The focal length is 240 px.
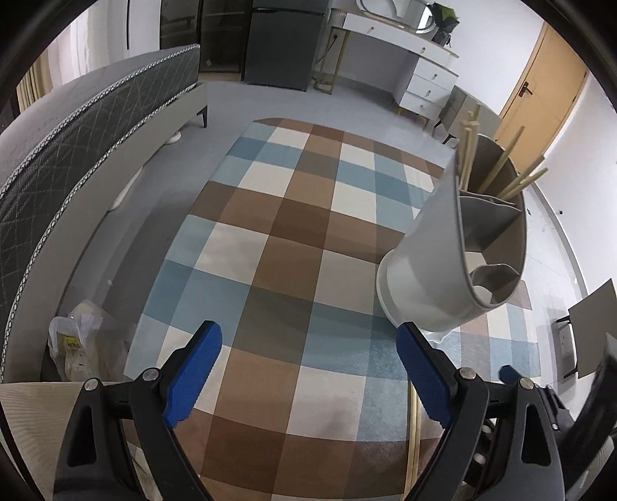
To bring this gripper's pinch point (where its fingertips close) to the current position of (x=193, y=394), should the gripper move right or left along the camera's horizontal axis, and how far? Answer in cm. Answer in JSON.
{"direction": "left", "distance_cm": 4.4}

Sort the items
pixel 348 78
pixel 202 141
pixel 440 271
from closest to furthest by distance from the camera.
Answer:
pixel 440 271 < pixel 202 141 < pixel 348 78

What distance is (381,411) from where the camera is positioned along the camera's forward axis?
0.584 feet

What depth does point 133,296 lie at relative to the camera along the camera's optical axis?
490 mm

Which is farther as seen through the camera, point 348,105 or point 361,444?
point 348,105

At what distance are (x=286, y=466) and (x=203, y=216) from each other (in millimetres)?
265

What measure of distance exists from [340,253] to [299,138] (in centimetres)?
24.0

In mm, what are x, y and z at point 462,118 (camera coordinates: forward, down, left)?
(1158, -1006, -1071)

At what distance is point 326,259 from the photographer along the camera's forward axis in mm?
251

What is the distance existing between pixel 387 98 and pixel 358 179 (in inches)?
77.00

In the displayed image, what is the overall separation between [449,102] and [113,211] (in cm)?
213.8

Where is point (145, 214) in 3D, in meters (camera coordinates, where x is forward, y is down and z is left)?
(0.619, -0.154, 0.520)

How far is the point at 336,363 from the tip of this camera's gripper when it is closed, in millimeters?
89

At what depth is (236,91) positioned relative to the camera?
1218mm

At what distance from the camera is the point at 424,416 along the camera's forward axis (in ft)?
0.58

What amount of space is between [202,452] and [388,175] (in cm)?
43.9

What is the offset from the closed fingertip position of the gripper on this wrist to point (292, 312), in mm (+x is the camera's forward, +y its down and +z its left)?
(84, 11, 14)

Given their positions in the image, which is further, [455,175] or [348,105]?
[348,105]

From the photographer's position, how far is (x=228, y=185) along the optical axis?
0.28m

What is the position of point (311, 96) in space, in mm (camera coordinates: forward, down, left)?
(1336, -1137, -20)

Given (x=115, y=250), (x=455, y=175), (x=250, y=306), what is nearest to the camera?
(x=455, y=175)

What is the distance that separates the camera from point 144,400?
0.05 m

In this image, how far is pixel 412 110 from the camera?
4.571 feet

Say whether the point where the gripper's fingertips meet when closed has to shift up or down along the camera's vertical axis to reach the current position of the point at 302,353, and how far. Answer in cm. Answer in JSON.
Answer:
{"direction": "down", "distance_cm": 4.3}

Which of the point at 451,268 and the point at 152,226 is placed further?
the point at 152,226

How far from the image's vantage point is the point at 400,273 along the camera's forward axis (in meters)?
0.19
